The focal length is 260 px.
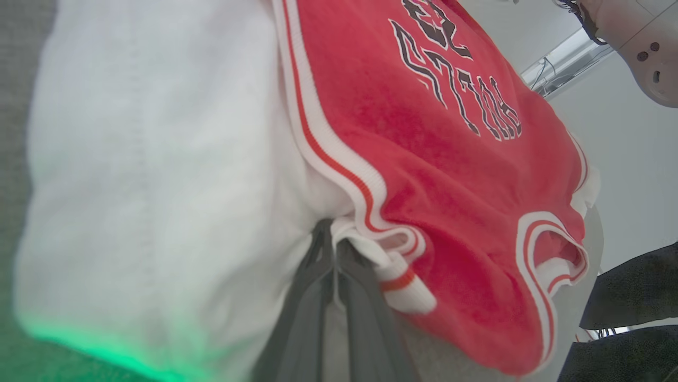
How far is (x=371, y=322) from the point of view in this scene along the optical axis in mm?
61

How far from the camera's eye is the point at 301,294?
0.224 feet

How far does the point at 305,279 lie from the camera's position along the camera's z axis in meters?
0.07
